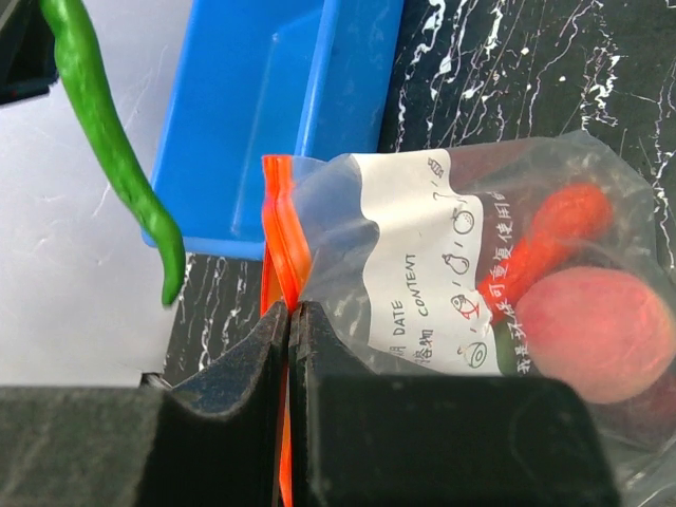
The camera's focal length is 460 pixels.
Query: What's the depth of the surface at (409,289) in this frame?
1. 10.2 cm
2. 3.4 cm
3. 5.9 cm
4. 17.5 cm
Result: 4.
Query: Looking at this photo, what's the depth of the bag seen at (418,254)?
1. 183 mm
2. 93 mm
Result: 1.
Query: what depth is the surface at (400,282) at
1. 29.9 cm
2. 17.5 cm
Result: 2.
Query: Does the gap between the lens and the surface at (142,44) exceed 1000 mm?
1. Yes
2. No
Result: 2.
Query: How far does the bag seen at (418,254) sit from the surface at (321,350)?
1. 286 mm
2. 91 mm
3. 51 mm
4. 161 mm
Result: 2.
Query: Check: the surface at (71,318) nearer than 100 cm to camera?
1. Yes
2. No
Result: 1.
